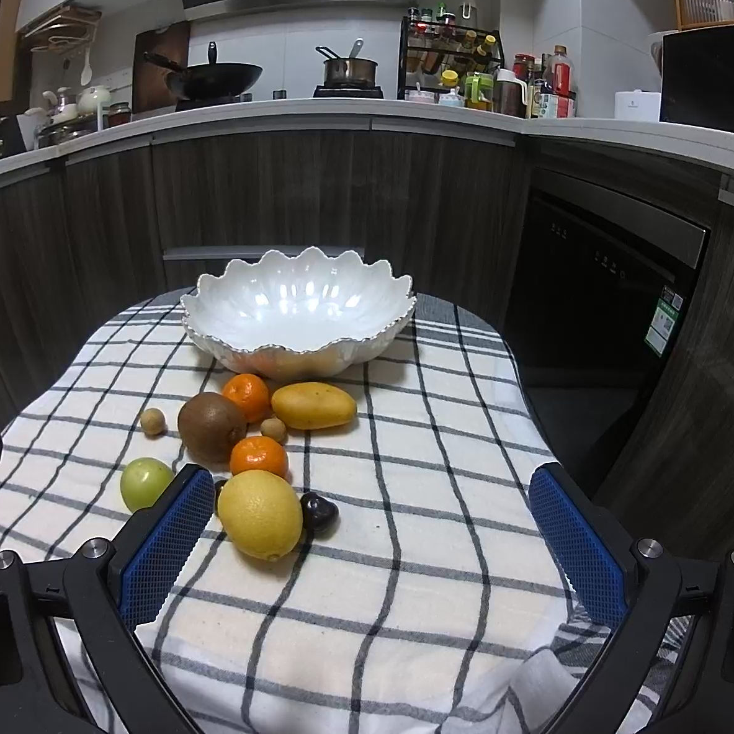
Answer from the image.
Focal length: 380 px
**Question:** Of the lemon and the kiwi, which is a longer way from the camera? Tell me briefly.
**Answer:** The kiwi is deeper.

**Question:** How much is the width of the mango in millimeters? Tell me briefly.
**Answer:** About 44 millimetres.

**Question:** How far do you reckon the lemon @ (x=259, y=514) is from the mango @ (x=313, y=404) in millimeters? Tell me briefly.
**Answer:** Approximately 134 millimetres.

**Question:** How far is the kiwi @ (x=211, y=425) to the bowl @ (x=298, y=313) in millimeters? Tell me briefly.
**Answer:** About 273 millimetres, straight-line.

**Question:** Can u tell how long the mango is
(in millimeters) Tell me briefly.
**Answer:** around 76 millimetres

